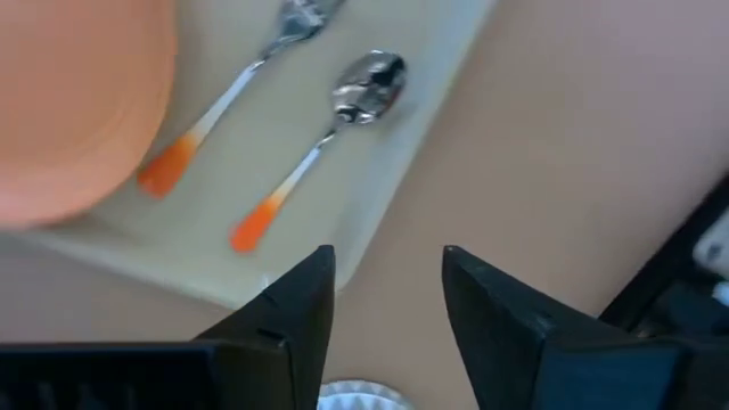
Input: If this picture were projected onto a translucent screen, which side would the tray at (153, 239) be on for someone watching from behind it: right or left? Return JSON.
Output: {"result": "right"}
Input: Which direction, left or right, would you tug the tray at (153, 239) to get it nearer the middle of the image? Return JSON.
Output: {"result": "right"}
